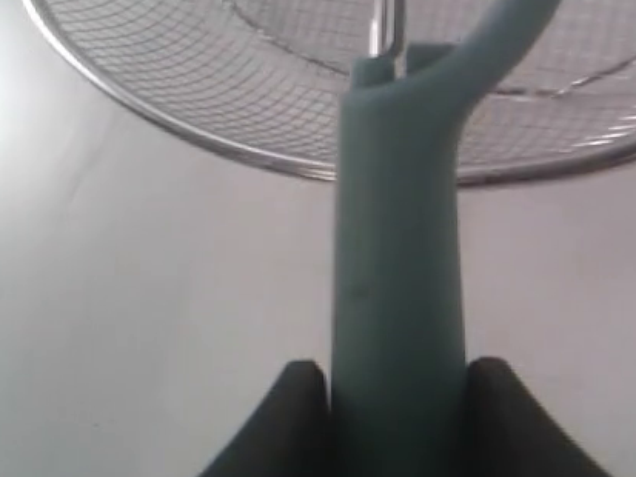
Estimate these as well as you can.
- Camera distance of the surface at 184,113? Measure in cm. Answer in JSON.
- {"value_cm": 26.4}
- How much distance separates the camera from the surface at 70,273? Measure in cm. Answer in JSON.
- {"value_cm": 35.8}
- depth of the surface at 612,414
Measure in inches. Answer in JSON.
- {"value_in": 8.8}
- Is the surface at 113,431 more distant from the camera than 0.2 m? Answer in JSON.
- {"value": true}
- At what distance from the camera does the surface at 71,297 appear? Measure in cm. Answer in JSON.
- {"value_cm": 35.5}
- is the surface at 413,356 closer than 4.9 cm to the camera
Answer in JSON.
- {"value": false}
